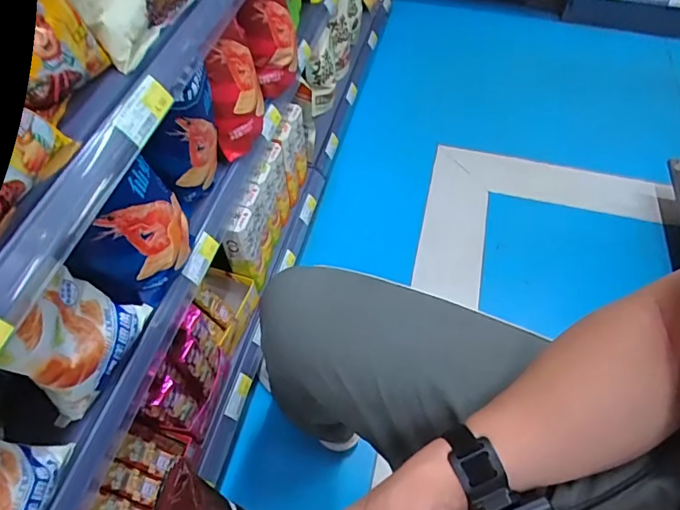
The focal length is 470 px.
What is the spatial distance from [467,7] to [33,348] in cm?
206.9

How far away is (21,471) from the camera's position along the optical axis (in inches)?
17.86

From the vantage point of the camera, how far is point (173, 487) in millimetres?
319

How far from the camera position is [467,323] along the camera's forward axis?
0.500 meters

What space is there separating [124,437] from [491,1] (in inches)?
82.22

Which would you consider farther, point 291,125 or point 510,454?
point 291,125

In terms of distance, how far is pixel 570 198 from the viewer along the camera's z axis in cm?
142.9

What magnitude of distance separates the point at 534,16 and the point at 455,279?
122.6 cm

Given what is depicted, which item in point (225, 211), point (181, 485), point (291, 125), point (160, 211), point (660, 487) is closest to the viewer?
point (181, 485)

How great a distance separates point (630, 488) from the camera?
0.369 metres

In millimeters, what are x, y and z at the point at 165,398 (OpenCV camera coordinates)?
(-254, 208, 680)

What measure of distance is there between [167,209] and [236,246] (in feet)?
0.937

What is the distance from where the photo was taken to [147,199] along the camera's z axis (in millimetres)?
566

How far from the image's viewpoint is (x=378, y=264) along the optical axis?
215.9 cm

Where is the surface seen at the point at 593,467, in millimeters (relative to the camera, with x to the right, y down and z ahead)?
(203, 170, 376)

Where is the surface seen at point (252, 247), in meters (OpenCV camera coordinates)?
(-0.169, -0.014, 0.901)

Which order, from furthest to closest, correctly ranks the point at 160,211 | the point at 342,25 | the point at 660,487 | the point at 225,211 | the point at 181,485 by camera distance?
the point at 342,25 > the point at 225,211 > the point at 160,211 > the point at 660,487 > the point at 181,485

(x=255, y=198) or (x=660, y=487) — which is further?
(x=255, y=198)

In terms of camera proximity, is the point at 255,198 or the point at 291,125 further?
the point at 291,125

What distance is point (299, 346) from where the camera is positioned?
51.1cm

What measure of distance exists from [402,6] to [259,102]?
4.359 feet

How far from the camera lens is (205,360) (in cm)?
78.9

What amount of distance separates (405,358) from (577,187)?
1198 mm
